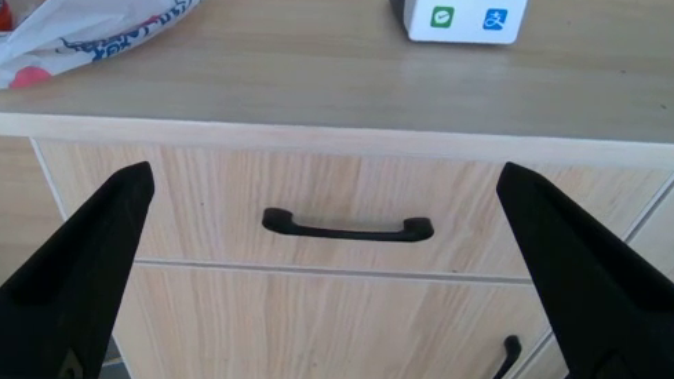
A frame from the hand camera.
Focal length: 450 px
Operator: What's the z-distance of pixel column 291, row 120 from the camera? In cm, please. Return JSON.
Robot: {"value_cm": 29.7}
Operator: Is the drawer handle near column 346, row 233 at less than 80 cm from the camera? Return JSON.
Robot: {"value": true}
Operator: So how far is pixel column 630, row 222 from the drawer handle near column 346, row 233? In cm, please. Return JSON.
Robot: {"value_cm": 21.9}
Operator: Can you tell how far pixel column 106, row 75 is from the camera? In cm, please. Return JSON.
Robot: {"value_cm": 32.0}
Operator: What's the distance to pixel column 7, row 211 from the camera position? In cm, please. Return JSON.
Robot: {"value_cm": 95.2}
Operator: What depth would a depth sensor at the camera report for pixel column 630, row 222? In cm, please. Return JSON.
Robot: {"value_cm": 36.8}
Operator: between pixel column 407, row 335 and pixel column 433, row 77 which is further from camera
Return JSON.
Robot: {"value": "pixel column 407, row 335"}
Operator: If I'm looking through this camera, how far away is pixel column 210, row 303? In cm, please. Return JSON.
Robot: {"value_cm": 42.2}
